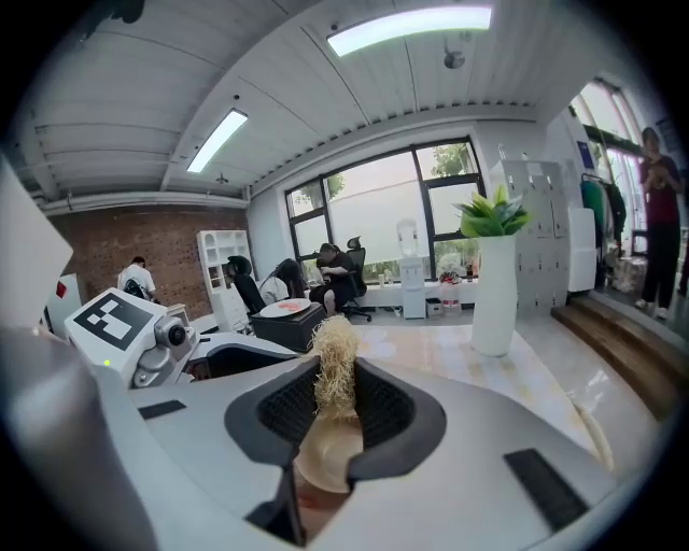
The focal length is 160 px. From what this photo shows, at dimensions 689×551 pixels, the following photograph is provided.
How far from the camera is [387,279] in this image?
9.074ft

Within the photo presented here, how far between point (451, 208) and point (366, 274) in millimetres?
1802

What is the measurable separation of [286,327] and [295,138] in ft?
9.106

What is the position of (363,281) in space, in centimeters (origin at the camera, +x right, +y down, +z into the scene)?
(31.3, 3.6, 230.0)

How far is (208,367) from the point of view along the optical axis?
0.118 meters

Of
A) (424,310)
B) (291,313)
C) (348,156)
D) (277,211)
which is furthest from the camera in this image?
(277,211)

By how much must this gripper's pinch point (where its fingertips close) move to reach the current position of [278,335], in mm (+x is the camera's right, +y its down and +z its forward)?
(-174, 109, 330)

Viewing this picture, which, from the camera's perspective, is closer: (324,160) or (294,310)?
(294,310)

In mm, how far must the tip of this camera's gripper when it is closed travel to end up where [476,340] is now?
347

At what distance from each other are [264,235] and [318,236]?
1237 mm

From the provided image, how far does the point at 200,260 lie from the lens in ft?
8.095

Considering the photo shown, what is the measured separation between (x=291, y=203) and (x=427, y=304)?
10.368 feet

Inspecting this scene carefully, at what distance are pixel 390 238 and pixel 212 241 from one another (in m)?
3.198

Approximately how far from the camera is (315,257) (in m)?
3.255

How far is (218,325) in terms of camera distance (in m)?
2.635

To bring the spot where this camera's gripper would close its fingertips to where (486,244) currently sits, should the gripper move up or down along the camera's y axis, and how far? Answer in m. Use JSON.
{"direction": "up", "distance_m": 0.116}

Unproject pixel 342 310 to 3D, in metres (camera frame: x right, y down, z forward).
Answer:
(0.022, 0.475, 2.407)

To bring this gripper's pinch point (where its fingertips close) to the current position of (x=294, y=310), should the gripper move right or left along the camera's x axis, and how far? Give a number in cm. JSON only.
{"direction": "left", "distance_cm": 12.3}

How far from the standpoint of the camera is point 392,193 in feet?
7.858

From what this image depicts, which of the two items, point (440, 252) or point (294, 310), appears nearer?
point (294, 310)

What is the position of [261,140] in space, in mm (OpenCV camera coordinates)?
(-1166, -2016, 1795)

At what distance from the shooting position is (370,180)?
8.118 ft

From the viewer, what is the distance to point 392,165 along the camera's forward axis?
2.269 m

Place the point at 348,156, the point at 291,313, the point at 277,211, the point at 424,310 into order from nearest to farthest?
the point at 291,313
the point at 424,310
the point at 348,156
the point at 277,211

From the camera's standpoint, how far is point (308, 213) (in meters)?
3.063

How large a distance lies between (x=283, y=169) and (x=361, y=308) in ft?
9.515
